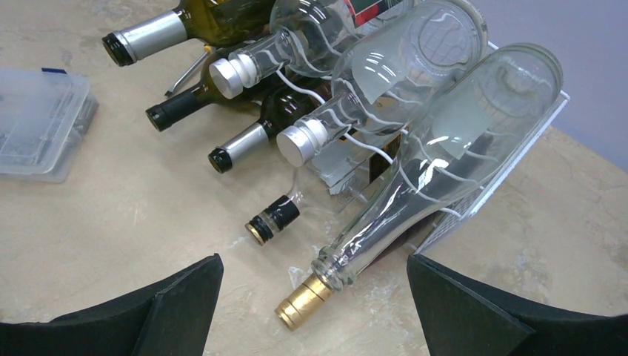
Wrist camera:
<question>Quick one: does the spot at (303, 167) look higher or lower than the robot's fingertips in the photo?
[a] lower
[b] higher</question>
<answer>[b] higher</answer>
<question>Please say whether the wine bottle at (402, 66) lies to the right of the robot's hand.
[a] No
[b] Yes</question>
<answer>[b] Yes</answer>
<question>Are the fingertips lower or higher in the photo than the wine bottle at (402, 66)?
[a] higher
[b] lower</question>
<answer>[b] lower</answer>
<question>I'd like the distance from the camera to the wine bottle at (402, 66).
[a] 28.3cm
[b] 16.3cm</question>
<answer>[a] 28.3cm</answer>
